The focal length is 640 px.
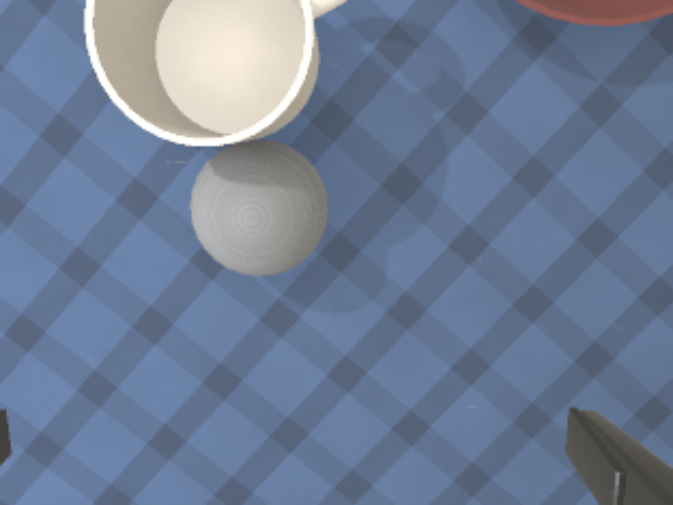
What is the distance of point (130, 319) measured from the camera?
35.9 cm

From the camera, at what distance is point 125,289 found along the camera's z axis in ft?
1.167

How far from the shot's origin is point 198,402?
369mm

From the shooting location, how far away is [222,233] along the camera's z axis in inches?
11.24

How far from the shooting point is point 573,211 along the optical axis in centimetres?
34.7

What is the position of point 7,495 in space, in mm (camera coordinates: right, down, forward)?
(-195, 144, 380)

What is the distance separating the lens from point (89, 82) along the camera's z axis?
1.095ft

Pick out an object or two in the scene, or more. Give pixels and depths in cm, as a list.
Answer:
- ball (259,207): 28.0 cm
- mug (211,24): 32.4 cm

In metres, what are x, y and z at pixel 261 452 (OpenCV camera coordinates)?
(-0.044, 0.118, 0.375)

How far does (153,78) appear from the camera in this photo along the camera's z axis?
0.316 metres

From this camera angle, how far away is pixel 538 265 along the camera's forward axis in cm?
35.3

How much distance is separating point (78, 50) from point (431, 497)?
0.320m
